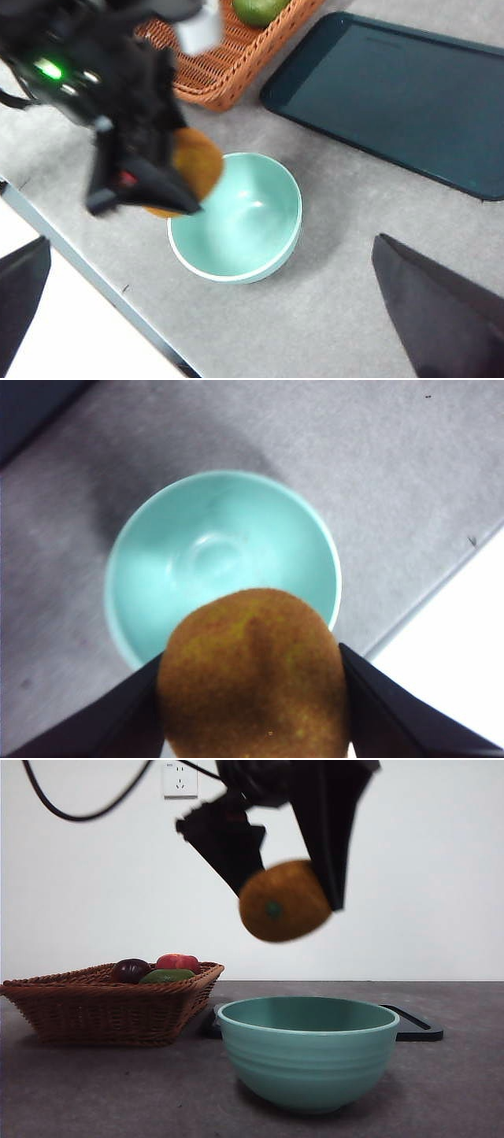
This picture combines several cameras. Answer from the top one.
Is the yellowish fruit @ 195,162 beyond where the jaws end up after a 0.095 m advance along their pointing direction?
a: No
b: Yes
Answer:
b
tcp to the flat black tray @ 398,100 along the approach axis, how far
a: 0.65 m
b: 0.32 m
Answer:
b
Must the jaws be moved left so they line up with the yellowish fruit @ 195,162?
a: No
b: Yes
Answer:
b
In this wrist-cam shot, is the flat black tray @ 398,100 on the left or the right side of the fingers?
a: left
b: right
Answer:
b
